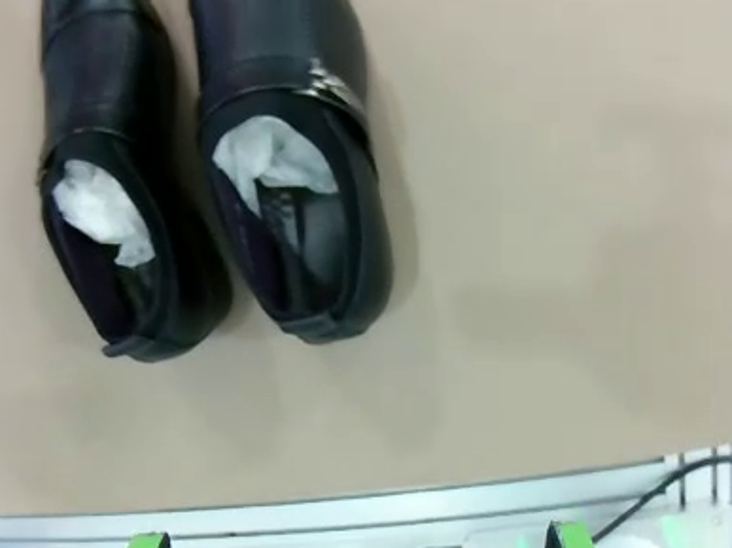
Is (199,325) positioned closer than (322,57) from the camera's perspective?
No

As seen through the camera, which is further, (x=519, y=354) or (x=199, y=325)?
(x=519, y=354)

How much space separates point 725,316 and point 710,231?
0.052 metres

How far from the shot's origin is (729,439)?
1.257 ft

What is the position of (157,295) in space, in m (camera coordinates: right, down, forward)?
(-0.106, 0.010, 0.340)

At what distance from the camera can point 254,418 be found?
0.435 meters

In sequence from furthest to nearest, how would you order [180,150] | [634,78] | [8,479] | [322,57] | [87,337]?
[8,479] → [87,337] → [180,150] → [634,78] → [322,57]

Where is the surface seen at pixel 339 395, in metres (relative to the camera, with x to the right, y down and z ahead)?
(-0.016, 0.076, 0.423)

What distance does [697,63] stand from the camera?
358 mm

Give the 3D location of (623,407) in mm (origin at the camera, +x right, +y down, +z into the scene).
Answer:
(157, 79, 393)

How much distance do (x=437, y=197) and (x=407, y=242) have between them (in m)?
0.032

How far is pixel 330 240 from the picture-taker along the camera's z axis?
33.1 centimetres

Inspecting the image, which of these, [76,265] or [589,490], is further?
[589,490]

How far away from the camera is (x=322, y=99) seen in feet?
1.042

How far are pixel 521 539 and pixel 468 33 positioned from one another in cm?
40.6

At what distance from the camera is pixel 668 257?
0.377 meters

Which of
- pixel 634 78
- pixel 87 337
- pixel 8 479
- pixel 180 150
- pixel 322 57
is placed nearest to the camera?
pixel 322 57

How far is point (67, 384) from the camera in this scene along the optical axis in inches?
18.02

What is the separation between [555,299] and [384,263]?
0.109m

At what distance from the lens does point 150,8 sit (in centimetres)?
38.9

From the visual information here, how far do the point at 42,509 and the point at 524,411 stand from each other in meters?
0.376

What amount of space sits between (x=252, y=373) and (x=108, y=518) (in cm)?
32.5

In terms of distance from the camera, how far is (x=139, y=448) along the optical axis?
0.454 meters
